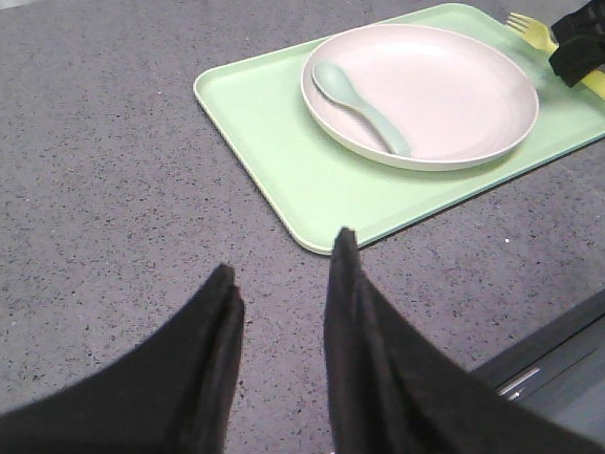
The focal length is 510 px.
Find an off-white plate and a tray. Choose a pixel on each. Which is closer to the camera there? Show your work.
Off-white plate: pixel (461, 102), depth ≈ 52.2 cm
Tray: pixel (321, 188), depth ≈ 43.7 cm
Comparison: 43.7 < 52.2
Closer to the camera: tray
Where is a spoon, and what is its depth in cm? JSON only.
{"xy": [330, 79], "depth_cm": 52.1}
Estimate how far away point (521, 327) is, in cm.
35.1
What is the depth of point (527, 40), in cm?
55.8
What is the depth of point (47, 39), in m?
0.604
